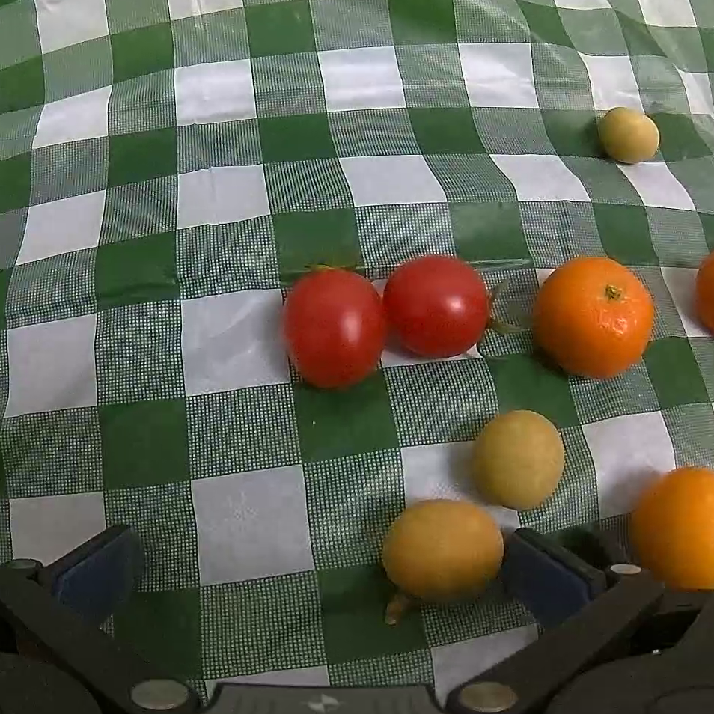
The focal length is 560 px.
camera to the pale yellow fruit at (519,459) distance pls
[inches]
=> Approx. 5.5 inches
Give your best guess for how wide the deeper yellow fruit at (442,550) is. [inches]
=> Approx. 1.2 inches
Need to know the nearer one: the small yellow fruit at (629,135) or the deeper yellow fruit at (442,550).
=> The deeper yellow fruit
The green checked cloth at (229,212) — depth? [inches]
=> Approx. 7.3 inches
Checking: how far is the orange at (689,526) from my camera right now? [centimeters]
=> Approx. 12.6 centimeters
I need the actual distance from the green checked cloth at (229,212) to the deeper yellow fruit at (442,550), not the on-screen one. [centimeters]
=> Approx. 13.1 centimeters
